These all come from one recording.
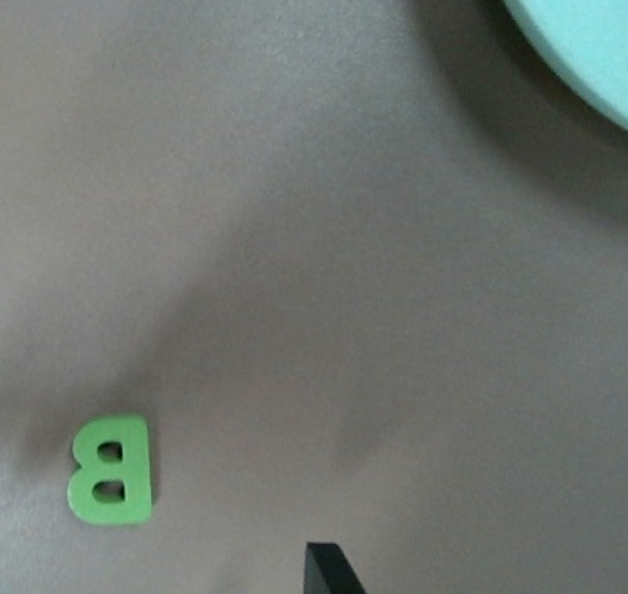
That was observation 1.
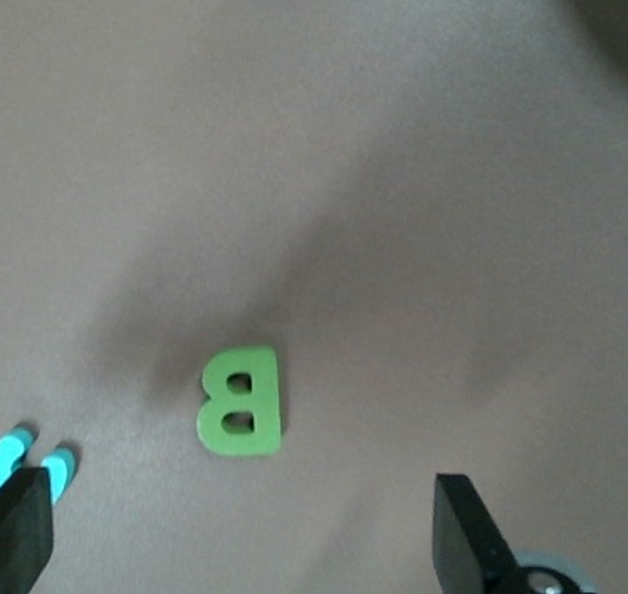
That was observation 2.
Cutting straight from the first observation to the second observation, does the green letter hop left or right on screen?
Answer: right
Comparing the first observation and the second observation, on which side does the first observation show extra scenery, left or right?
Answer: right
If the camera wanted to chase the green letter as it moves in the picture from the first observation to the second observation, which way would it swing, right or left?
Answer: right
